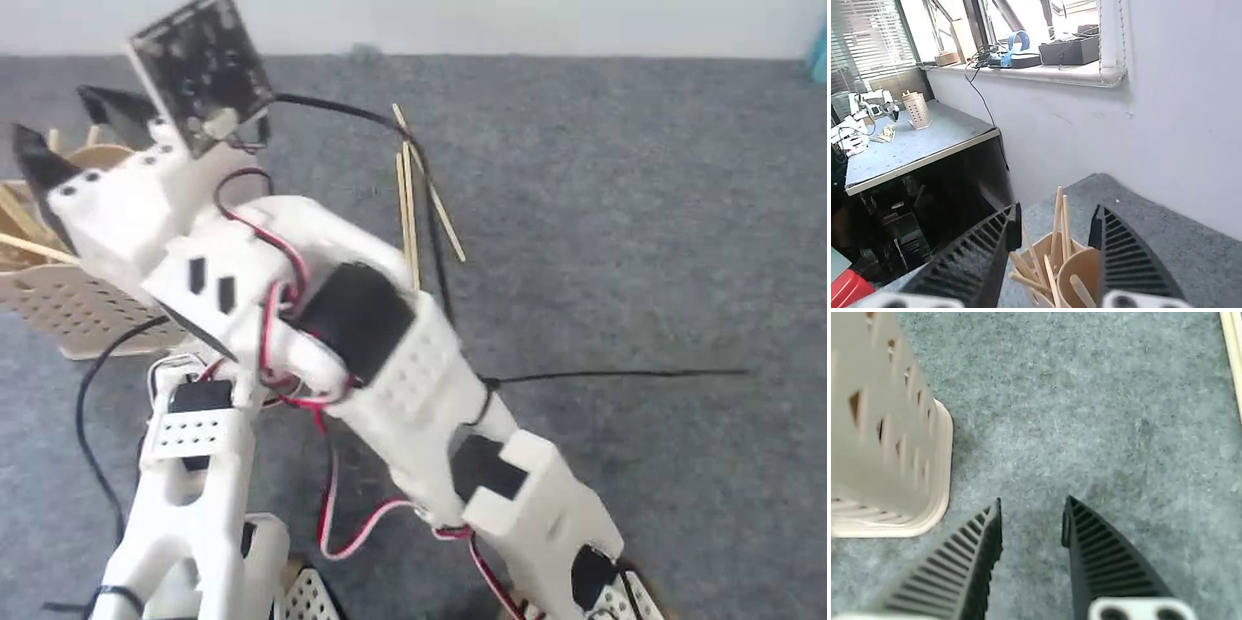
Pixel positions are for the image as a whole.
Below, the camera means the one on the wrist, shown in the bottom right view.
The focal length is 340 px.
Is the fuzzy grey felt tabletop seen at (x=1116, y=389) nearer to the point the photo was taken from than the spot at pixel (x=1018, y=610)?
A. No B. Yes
A.

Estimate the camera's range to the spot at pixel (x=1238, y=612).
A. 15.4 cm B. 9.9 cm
A.

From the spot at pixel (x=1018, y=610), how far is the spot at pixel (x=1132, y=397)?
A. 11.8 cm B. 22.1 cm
A.

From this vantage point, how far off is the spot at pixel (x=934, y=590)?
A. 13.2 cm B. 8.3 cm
B.

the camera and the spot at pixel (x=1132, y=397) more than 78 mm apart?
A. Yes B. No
A.

